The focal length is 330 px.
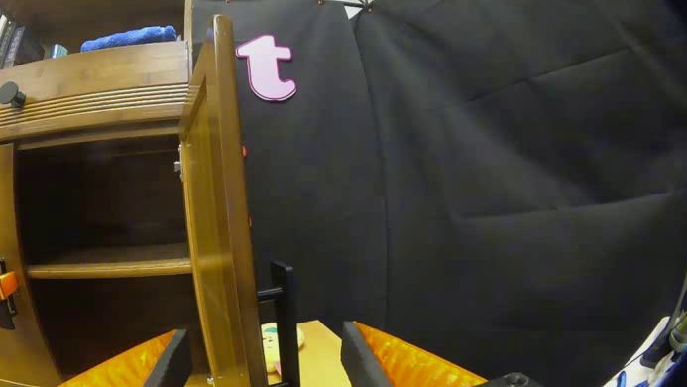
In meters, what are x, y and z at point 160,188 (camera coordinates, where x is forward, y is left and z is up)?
(0.699, 0.456, 0.017)

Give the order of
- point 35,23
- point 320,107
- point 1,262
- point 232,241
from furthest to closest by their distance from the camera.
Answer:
point 320,107
point 35,23
point 1,262
point 232,241

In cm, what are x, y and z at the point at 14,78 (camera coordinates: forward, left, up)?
(26.5, 50.3, 22.4)

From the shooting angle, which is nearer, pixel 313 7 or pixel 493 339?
pixel 493 339

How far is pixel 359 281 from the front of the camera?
42.56 inches

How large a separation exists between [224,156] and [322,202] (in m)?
0.914

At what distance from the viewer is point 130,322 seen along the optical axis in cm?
63.3

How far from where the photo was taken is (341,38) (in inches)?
44.96

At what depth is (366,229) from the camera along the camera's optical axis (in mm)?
1103

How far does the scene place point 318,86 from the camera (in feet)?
3.552

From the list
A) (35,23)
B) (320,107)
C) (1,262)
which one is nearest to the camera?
(1,262)

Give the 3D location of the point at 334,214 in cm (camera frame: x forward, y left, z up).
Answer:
(107.0, 2.9, -8.1)

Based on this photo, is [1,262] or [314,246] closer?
[1,262]

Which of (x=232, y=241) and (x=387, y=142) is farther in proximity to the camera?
(x=387, y=142)

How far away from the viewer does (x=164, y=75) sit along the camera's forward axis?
1.255ft

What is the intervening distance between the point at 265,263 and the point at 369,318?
0.451 meters

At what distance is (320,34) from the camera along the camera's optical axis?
3.652 feet

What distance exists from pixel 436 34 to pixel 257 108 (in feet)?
2.191

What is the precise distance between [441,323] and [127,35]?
1.152 metres

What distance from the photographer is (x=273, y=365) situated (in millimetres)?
640

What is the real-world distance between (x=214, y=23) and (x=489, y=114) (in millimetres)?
811

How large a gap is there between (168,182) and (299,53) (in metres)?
0.729

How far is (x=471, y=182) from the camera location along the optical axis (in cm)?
85.9
